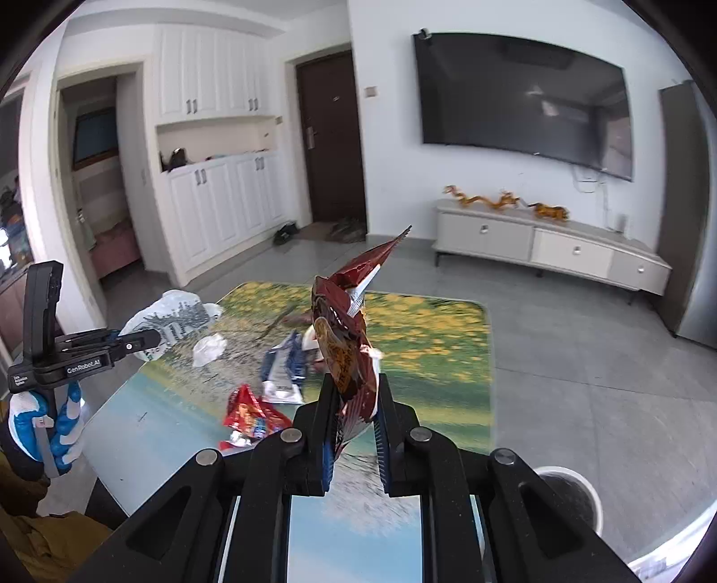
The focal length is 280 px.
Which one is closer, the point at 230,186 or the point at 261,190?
the point at 230,186

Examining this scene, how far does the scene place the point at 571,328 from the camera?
1.096 meters

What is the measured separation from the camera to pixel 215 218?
6.774 ft

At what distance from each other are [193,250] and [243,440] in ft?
7.009

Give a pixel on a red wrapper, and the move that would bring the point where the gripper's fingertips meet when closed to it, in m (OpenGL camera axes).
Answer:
[253, 415], offset (-0.117, -0.083, -0.161)

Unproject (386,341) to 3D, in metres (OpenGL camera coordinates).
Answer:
(0.053, -0.047, -0.441)

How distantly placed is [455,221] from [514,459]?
1.708 m

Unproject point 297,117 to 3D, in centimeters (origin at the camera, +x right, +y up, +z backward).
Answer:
(-61.0, 213.0, -241.7)

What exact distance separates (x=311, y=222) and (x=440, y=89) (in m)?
2.089

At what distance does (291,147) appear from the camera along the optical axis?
2.510 m

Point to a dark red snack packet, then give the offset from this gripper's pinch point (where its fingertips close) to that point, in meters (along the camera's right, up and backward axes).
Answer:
(347,341), offset (-0.003, 0.026, 0.028)

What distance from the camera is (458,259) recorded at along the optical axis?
1847 mm

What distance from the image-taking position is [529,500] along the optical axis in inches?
1.88

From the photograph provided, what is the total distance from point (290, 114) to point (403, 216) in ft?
5.834

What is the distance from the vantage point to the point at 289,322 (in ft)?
1.691

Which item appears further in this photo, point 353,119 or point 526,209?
point 353,119

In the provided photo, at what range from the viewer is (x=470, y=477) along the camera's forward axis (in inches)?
2.47

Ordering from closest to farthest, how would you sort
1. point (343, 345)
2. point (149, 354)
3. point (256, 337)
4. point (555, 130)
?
point (343, 345)
point (149, 354)
point (256, 337)
point (555, 130)

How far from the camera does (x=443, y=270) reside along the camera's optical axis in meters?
1.723

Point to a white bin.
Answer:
(567,498)
